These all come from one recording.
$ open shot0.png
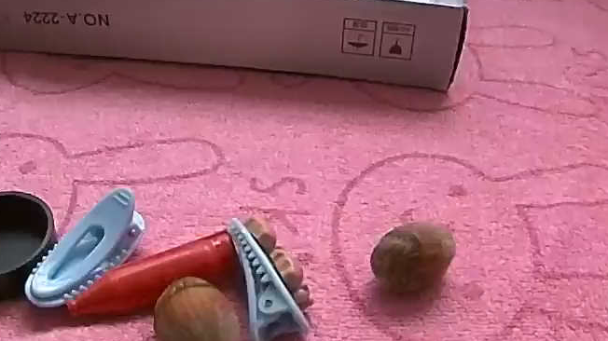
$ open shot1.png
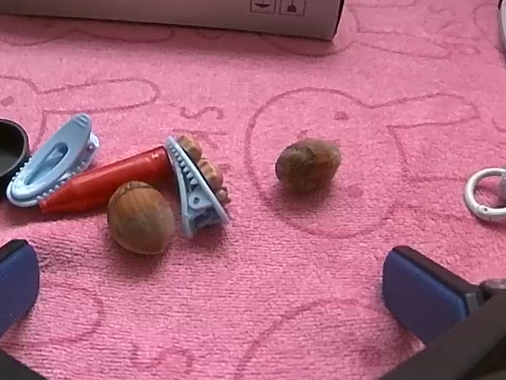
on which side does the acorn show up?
left

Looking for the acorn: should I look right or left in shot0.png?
right

